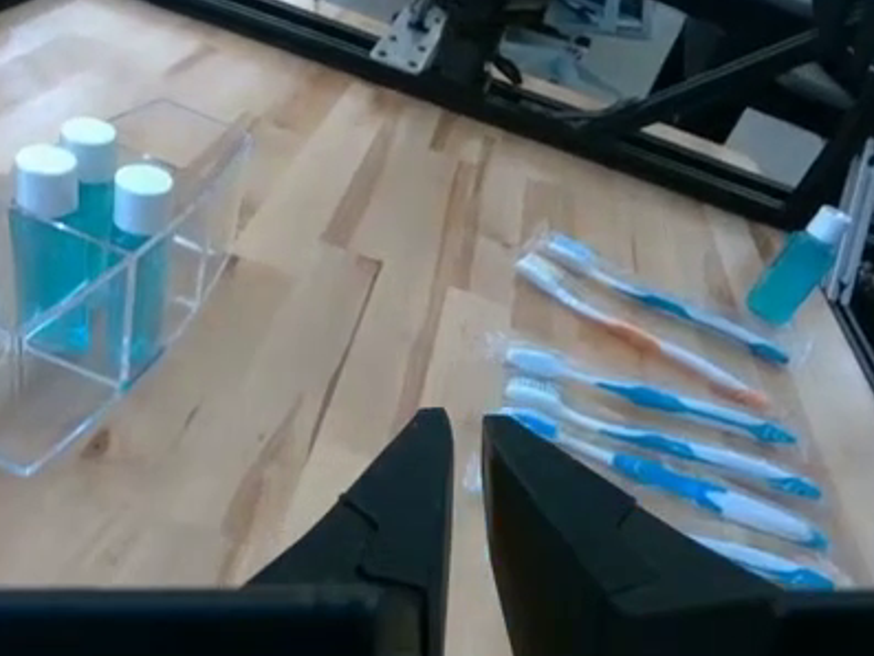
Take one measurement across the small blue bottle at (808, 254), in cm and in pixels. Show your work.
Actual size ≈ 9.2 cm
Endpoints: (762, 316), (840, 213)
Apparent size = √((840 - 762)² + (316 - 213)²) = 129 px
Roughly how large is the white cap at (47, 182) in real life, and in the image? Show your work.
Actual size ≈ 2.9 cm
Endpoints: (47, 146), (47, 216)
Apparent size = 216 - 146 = 70 px
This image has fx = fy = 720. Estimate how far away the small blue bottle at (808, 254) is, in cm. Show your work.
Distance = focal length × actual size / apparent size = 720 × 9.2 / 129 = 51.3 cm
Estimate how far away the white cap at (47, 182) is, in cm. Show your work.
Distance = focal length × actual size / apparent size = 720 × 2.9 / 70 = 29.8 cm
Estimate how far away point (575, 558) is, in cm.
6.5
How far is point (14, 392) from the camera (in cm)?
31.4
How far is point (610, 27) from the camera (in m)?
3.18
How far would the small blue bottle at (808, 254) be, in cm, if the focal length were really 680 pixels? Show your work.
Distance = focal length × actual size / apparent size = 680 × 9.2 / 129 = 48.5 cm
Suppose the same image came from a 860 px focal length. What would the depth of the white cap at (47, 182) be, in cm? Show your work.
Distance = focal length × actual size / apparent size = 860 × 2.9 / 70 = 35.6 cm
